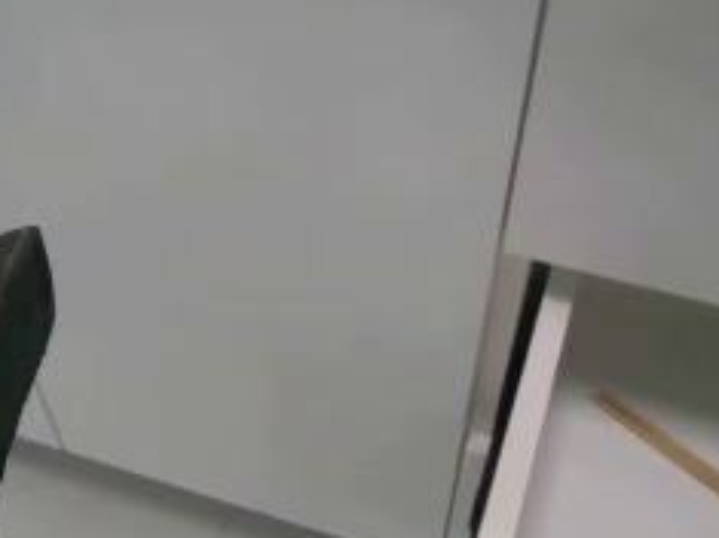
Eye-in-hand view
camera-nearest of pixel <221, 386> and the pulled-out drawer at <601, 530>: The pulled-out drawer at <601, 530>.
pixel <267, 4> observed depth: 49 centimetres.
closest between pixel <273, 536> and pixel <319, 374>: Pixel <319, 374>.
pixel <558, 93> camera depth: 48 centimetres.
camera depth of pixel <246, 120>: 56 centimetres.
pixel <273, 313> depth (from camera): 68 centimetres.
